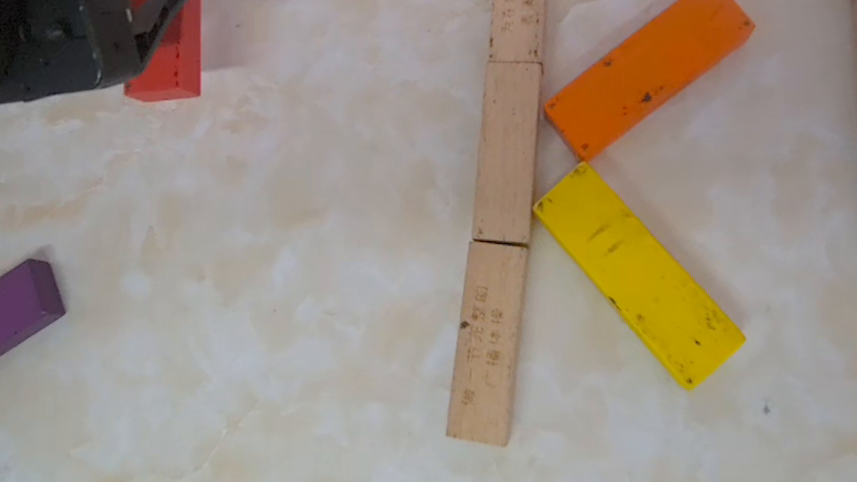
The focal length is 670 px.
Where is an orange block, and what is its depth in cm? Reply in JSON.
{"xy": [689, 38], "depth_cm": 28.4}
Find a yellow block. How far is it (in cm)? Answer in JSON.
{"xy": [650, 288], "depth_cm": 26.5}
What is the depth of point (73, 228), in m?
0.340
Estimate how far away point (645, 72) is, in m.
0.285
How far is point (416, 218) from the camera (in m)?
0.306
